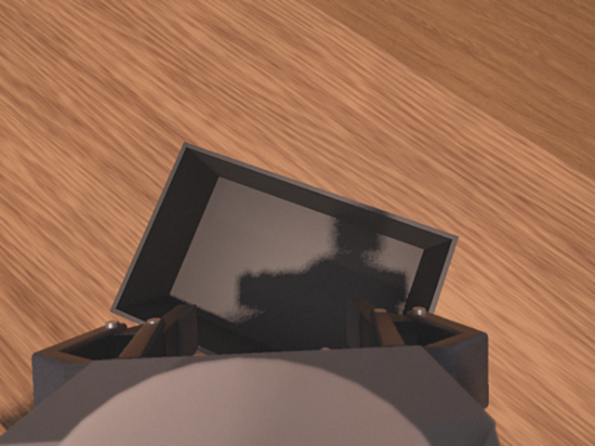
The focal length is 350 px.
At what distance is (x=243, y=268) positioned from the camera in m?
0.324

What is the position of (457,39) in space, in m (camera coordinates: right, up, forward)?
(0.540, 0.619, 1.182)

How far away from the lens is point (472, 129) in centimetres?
32.6

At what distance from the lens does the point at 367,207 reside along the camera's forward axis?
24.3cm

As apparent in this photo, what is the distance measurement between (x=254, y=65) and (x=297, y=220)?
16.9cm

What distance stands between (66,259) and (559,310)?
452 mm

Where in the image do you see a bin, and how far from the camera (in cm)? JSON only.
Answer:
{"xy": [274, 258], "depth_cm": 32.3}

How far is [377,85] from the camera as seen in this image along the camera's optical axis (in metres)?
0.343

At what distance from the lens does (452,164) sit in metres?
0.323

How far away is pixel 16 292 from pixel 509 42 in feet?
4.722

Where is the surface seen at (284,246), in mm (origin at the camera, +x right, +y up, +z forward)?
(-12, -22, 324)

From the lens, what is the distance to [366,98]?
342 mm

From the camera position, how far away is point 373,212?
244 mm

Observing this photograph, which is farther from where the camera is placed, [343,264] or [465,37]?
[465,37]

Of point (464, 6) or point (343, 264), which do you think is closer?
point (343, 264)

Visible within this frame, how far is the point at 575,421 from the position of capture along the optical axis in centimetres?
27.9

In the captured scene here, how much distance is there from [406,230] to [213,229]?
0.177m

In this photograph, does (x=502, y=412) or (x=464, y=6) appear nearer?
(x=502, y=412)
